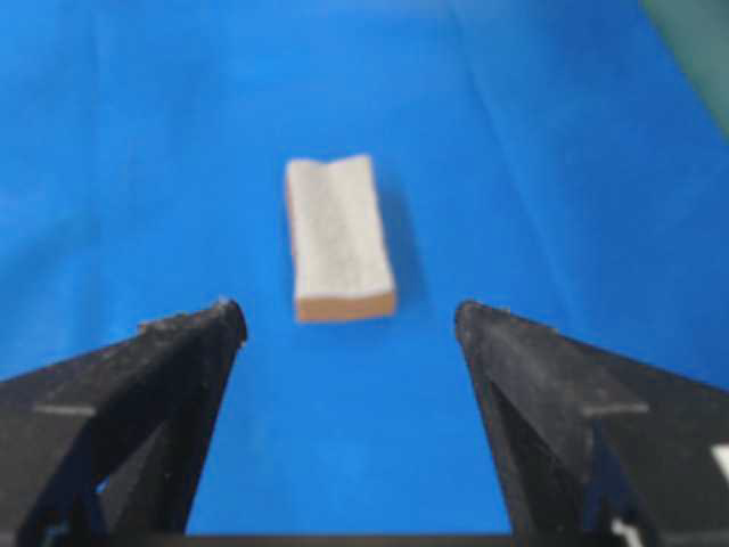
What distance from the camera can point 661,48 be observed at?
1.902 ft

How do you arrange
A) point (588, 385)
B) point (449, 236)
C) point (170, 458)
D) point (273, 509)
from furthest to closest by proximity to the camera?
point (449, 236), point (273, 509), point (170, 458), point (588, 385)

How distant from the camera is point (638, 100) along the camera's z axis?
54.5 centimetres

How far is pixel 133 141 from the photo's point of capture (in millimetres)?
512

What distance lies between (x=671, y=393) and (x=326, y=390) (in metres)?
0.325

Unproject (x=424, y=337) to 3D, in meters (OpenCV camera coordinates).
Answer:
(0.037, 0.031, 0.428)

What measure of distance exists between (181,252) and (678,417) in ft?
1.327

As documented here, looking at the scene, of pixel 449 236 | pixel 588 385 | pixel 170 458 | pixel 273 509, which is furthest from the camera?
pixel 449 236

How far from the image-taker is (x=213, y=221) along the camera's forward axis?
1.554 ft

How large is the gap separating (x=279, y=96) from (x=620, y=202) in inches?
9.86

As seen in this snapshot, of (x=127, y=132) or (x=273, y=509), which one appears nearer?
(x=273, y=509)

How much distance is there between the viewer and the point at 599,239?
47.0cm

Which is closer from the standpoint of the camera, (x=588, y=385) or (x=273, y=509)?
(x=588, y=385)

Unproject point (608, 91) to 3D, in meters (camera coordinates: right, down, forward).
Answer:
(0.186, -0.143, 0.551)

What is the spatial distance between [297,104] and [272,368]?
21.5 centimetres

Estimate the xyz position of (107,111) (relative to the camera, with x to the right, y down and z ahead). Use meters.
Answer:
(-0.180, -0.124, 0.530)

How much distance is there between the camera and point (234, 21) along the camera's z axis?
59.0 cm

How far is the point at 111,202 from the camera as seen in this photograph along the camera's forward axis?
1.580 ft

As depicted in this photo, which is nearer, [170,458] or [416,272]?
[170,458]

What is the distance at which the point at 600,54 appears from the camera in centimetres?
57.7

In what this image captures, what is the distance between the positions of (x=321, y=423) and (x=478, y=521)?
9.5 centimetres

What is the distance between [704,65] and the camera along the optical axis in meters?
0.566

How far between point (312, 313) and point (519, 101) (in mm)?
240
